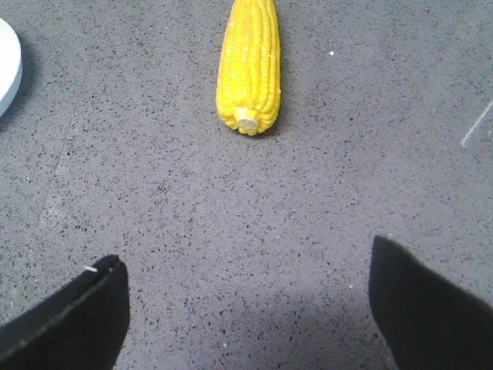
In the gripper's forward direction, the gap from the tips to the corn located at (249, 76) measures 0.198 metres.
